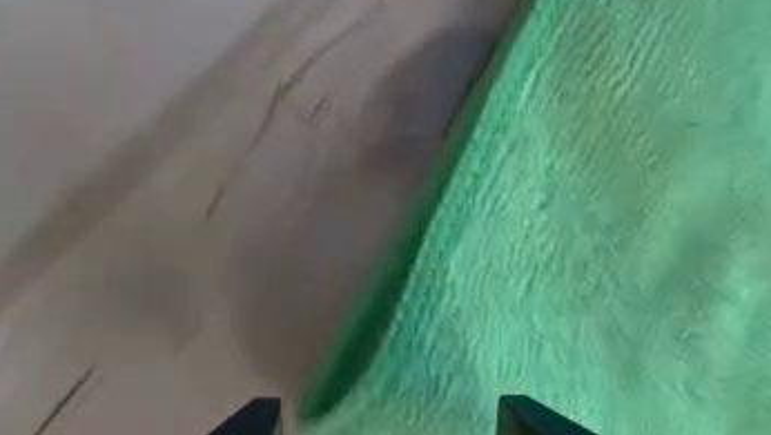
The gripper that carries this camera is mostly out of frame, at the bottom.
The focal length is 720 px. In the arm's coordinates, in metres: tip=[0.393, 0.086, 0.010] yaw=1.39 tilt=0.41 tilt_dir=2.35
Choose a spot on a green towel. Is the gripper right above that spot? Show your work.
Green towel: pixel (709, 257)
Where the gripper would land: (368, 409)
Error right in the picture ≈ 0.072 m
Error up in the picture ≈ 0.027 m
Picture right, in the arm's axes = (cos(yaw), sin(yaw)) = (cos(1.39), sin(1.39)) = (0.180, 0.984)
Picture up, in the arm's axes = (-sin(yaw), cos(yaw)) = (-0.984, 0.180)
Move = error right × picture right + error up × picture up = 0.072 × (0.180, 0.984) + 0.027 × (-0.984, 0.180) = (-0.014, 0.076) m
Goal = tip + move = (0.393, 0.086) + (-0.014, 0.076) = (0.379, 0.162) m
Distance to move = √((-0.014)² + 0.076²) = 0.077 m
Lined up (within 0.02 m)? 0.077 ≥ 0.02, so no
